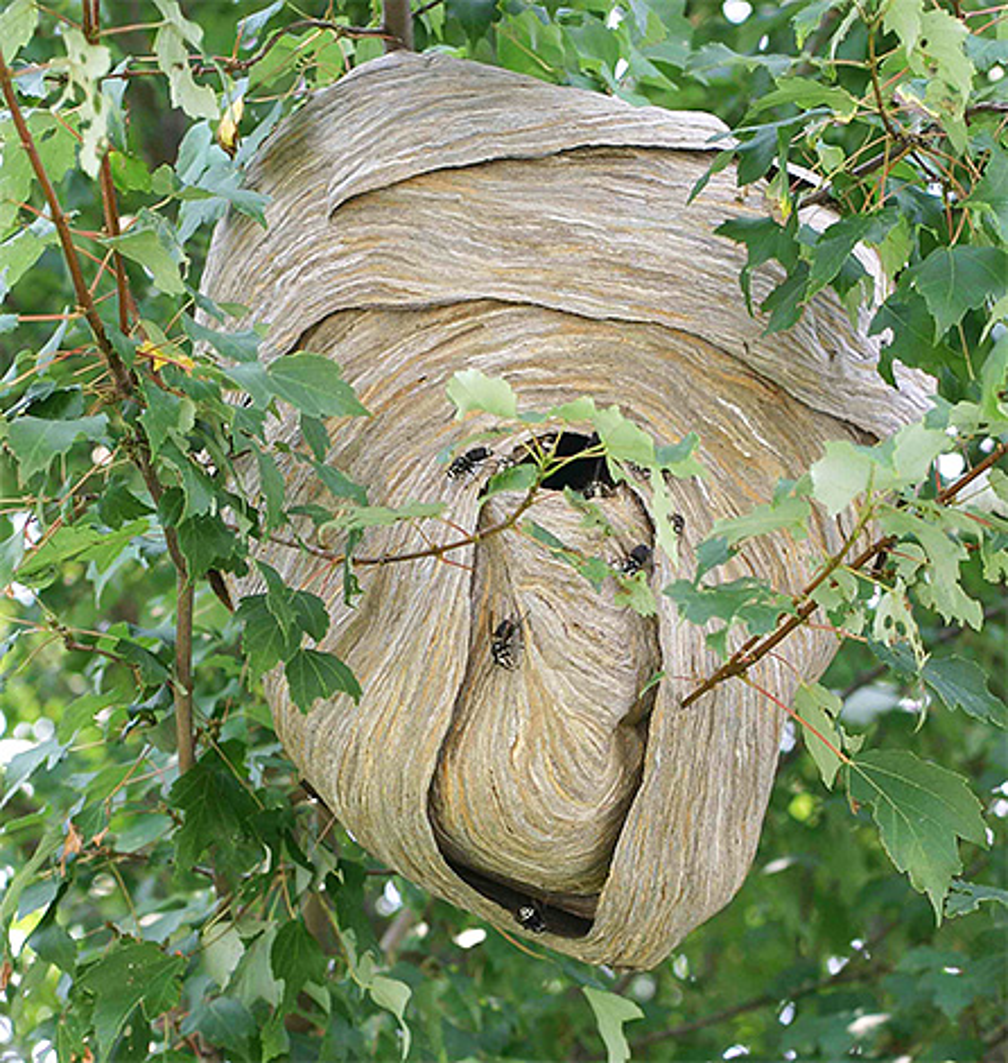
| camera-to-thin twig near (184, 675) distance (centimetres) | 90.2 |
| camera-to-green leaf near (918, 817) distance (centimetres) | 76.2 |
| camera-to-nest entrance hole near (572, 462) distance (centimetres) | 89.3 |
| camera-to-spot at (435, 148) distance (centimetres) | 88.3 |
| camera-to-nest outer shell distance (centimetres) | 85.5 |
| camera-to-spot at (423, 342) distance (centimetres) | 86.8 |
